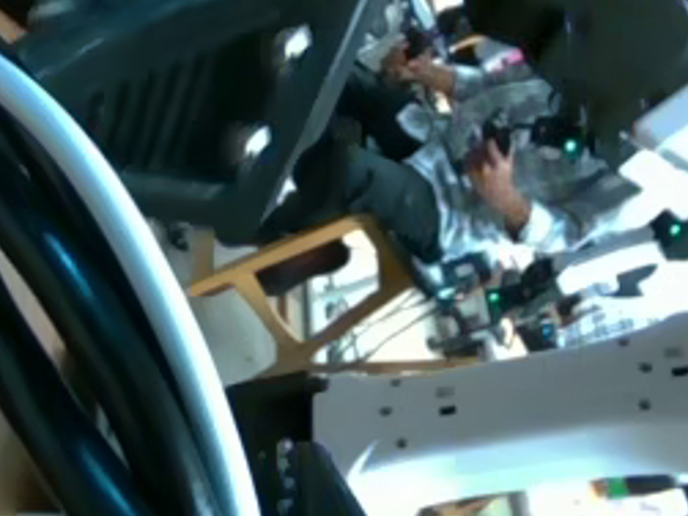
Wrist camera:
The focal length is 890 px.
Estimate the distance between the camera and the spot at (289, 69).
146 millimeters

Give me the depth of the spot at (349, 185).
1909 millimeters

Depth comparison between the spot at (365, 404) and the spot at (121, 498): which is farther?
The spot at (365, 404)

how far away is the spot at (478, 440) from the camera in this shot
426 millimeters

